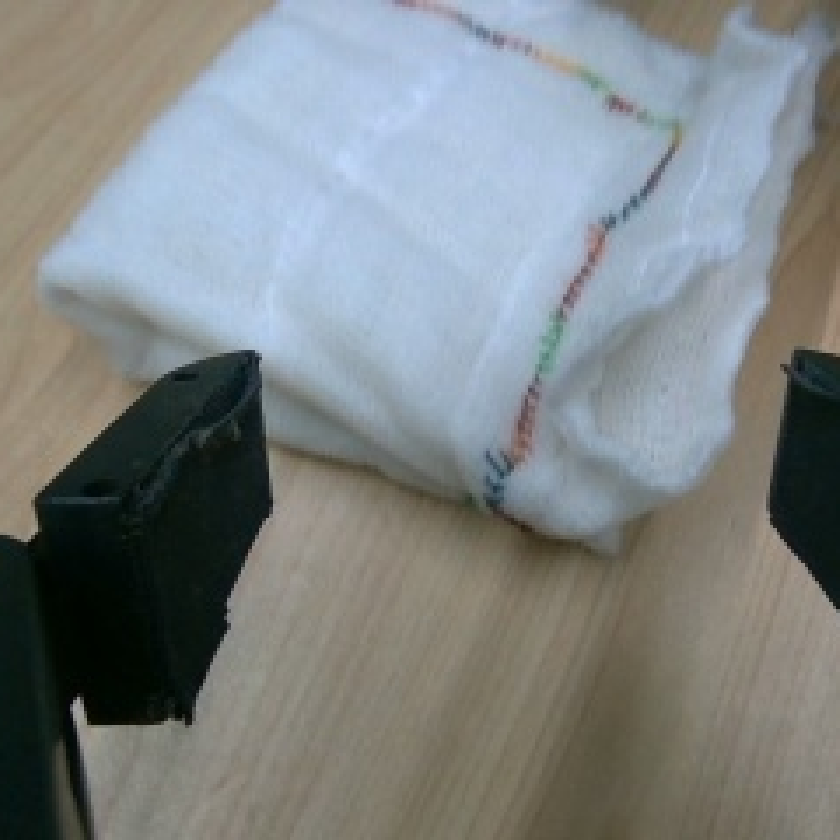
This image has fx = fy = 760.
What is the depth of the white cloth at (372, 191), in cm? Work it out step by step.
Physical size ≈ 13.5 cm
Edges: (150, 130), (764, 300)
Apparent size = √((764 - 150)² + (300 - 130)²) = 637 px
Distance from the camera = focal length × physical size / apparent size = 760 × 13.5 / 637 = 16.1 cm
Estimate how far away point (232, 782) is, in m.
0.133
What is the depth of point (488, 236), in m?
0.153
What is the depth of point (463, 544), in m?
0.150
